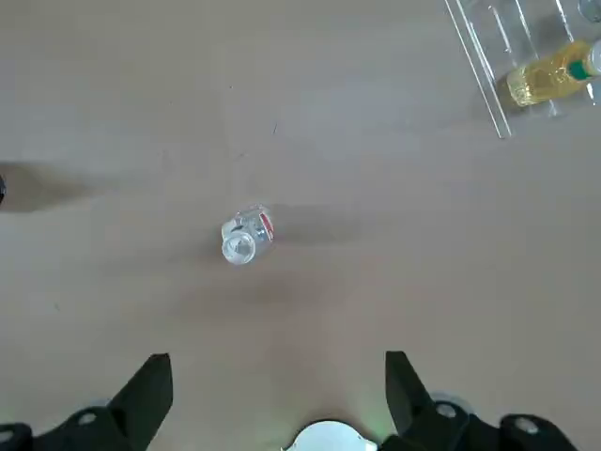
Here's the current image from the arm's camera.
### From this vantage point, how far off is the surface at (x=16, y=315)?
68.3 centimetres, roughly.

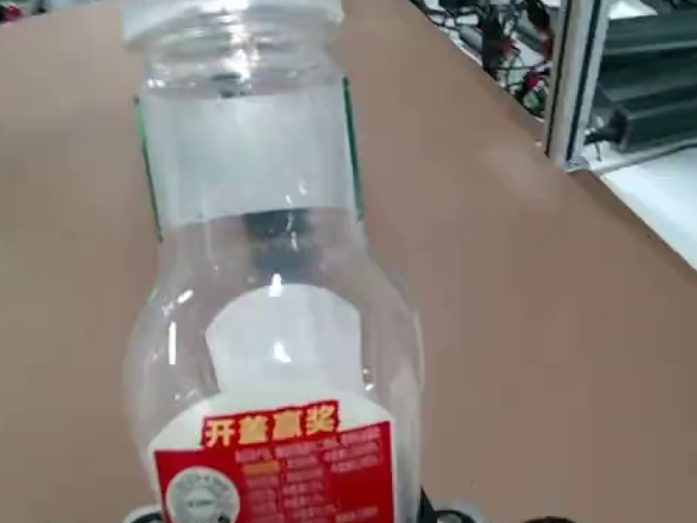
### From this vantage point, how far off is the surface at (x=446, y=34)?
102.9 centimetres, roughly.

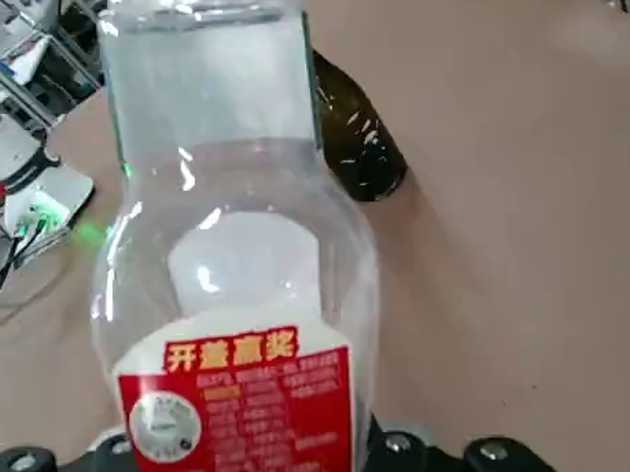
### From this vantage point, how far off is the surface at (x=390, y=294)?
57.6 centimetres, roughly.

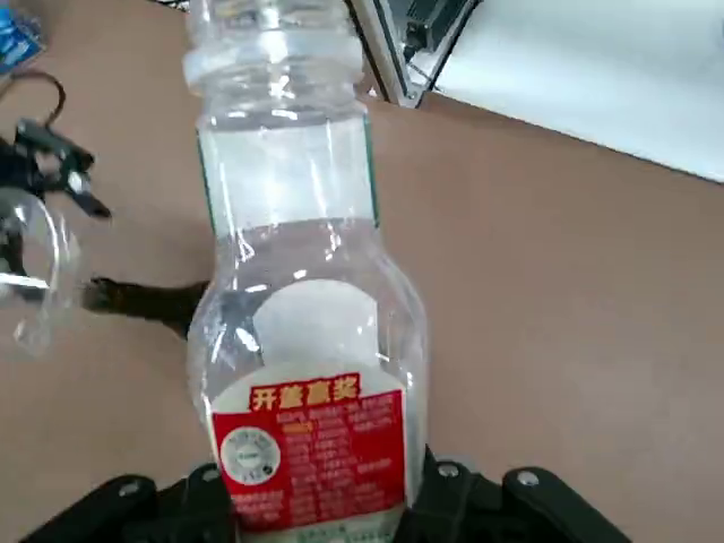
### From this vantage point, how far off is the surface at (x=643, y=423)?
47.5 centimetres, roughly.

